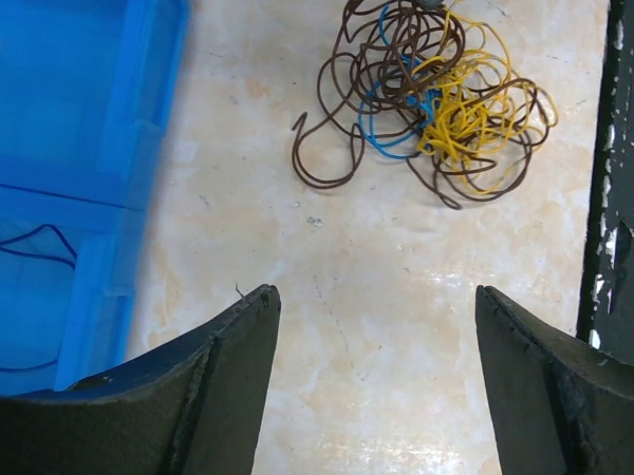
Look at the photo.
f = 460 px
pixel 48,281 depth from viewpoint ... 27.7cm
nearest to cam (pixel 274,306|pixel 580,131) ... pixel 274,306
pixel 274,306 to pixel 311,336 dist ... 13.4cm
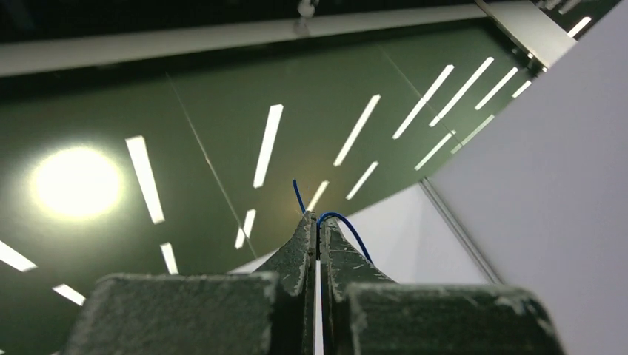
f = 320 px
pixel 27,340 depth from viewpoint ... 82.3cm
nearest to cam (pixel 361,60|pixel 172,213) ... pixel 172,213
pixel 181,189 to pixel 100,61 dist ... 56.9cm
